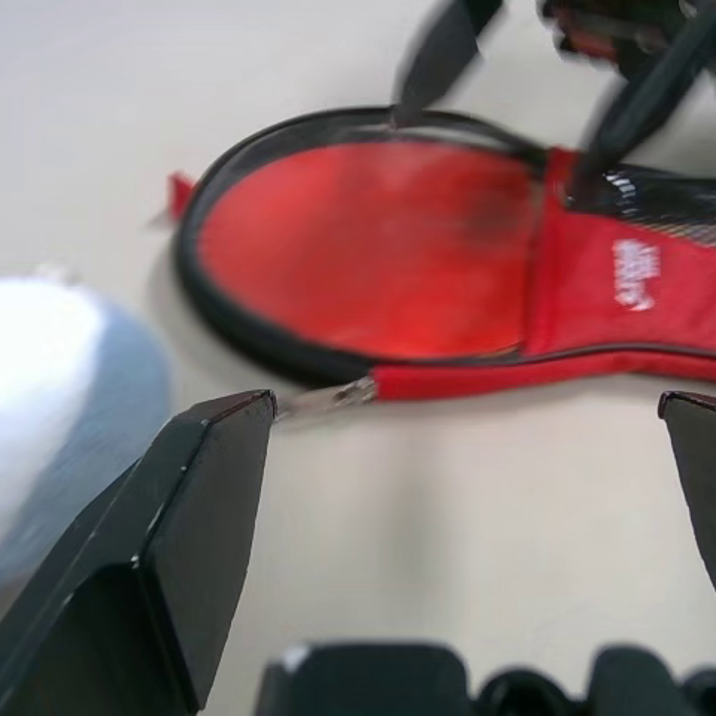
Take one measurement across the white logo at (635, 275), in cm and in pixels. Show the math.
Physical size ~ 1.7 cm
Edges: (615, 275), (657, 275)
Size in pixels = 657 - 615 = 42 px
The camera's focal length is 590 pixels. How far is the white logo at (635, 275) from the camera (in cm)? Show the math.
Distance from the camera = focal length * physical size / size in pixels = 590 * 1.7 / 42 = 23.9 cm
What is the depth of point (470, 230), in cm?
24.8
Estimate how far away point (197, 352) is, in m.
0.216
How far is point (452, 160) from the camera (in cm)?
27.7
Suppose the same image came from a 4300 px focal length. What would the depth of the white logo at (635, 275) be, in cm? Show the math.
Distance from the camera = focal length * physical size / size in pixels = 4300 * 1.7 / 42 = 174.0 cm
